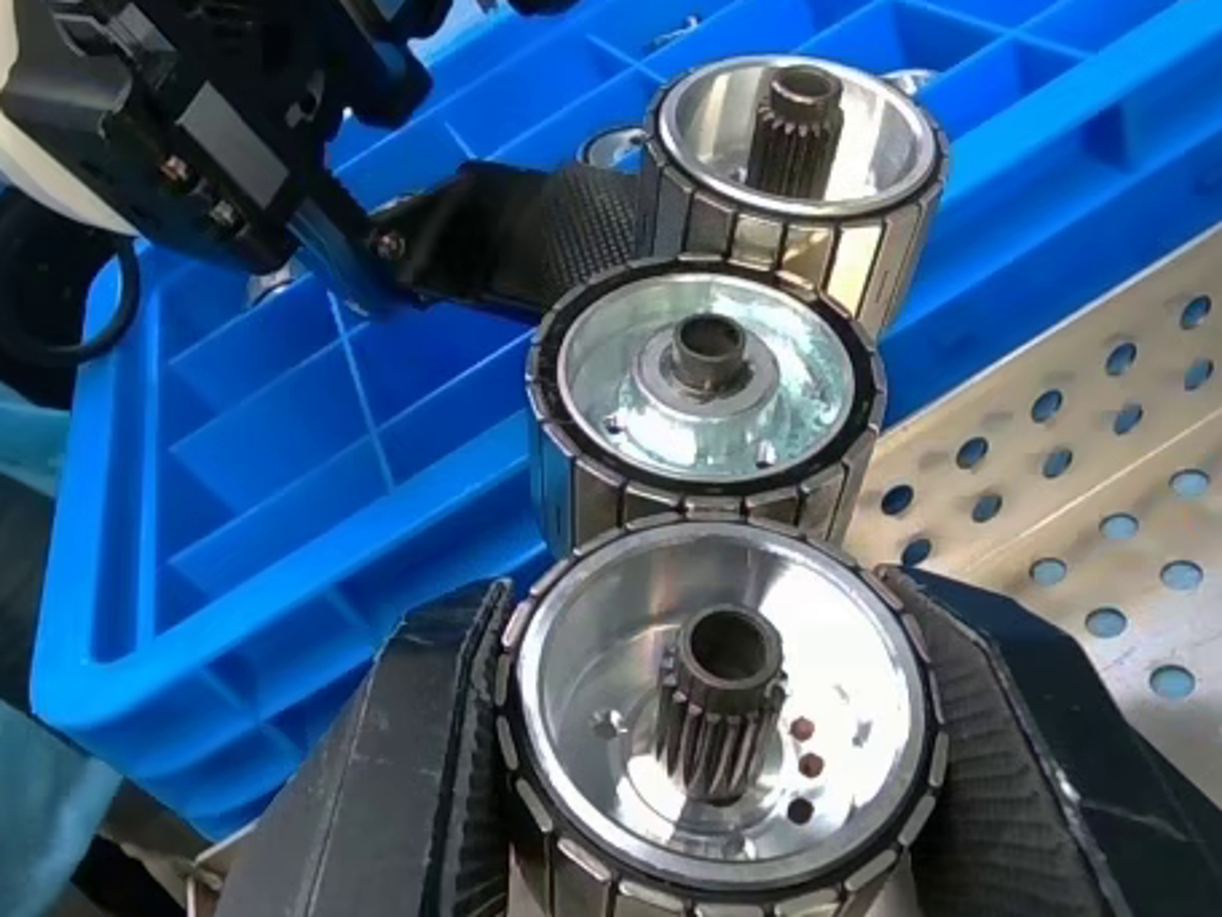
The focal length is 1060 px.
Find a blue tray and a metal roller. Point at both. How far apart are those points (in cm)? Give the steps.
Blue tray: at (229, 561), depth: about 23.8 cm
Metal roller: at (700, 870), depth: about 7.6 cm
Offset across the image: about 8.8 cm
Depth offset = 23.8 - 7.6 = 16.2 cm
Total distance = sqrt(offset across the image^2 + depth offset^2) = sqrt(8.8^2 + 16.2^2) = 18.4 cm
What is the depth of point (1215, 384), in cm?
18.3
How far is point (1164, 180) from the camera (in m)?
0.18
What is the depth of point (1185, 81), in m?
0.18
